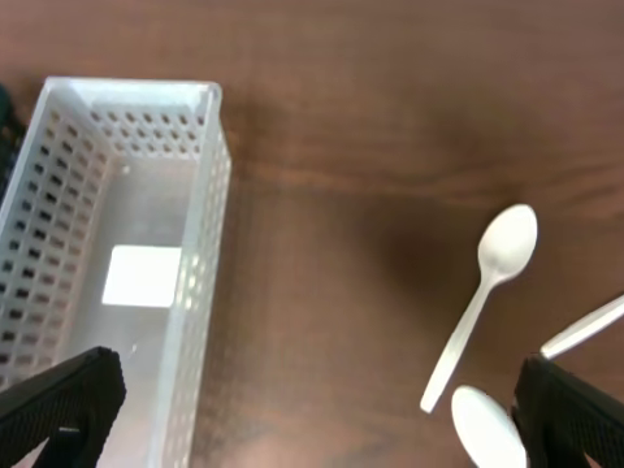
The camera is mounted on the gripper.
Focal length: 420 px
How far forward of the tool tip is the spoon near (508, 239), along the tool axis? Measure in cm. 21.3
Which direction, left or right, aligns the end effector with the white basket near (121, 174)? left
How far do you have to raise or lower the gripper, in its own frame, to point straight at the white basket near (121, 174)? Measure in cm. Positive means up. -3.3
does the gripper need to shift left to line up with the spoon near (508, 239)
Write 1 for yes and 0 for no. 0
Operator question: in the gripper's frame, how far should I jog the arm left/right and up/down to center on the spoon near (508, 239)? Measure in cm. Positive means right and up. (14.3, -6.5)
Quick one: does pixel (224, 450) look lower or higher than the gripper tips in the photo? lower
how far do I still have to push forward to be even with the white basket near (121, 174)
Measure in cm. 27.4
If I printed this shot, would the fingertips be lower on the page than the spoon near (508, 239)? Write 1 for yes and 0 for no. 1
